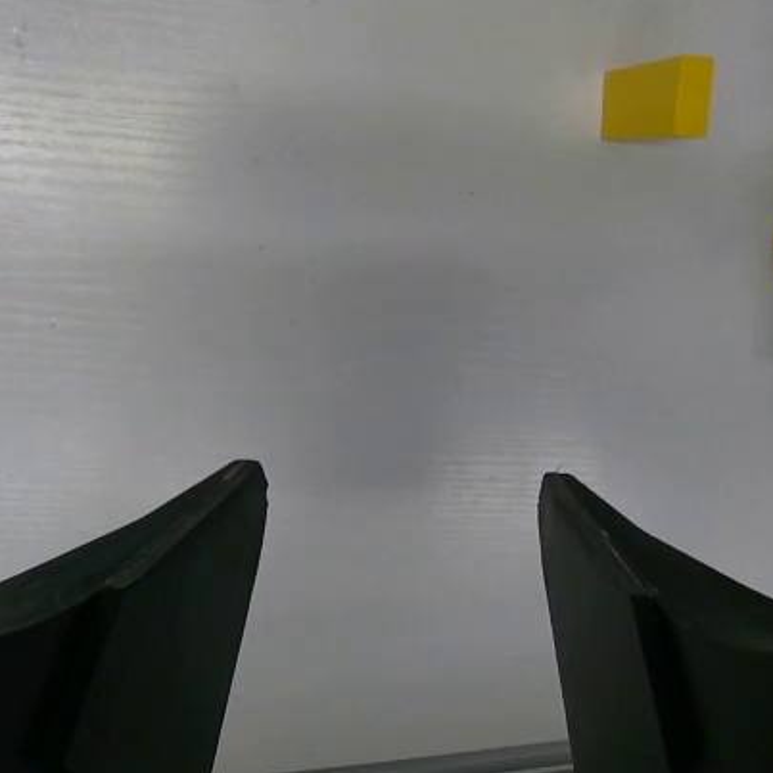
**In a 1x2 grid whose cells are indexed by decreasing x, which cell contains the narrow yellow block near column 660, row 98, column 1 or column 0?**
Column 0

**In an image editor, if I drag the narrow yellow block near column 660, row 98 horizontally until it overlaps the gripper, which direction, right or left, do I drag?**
Left

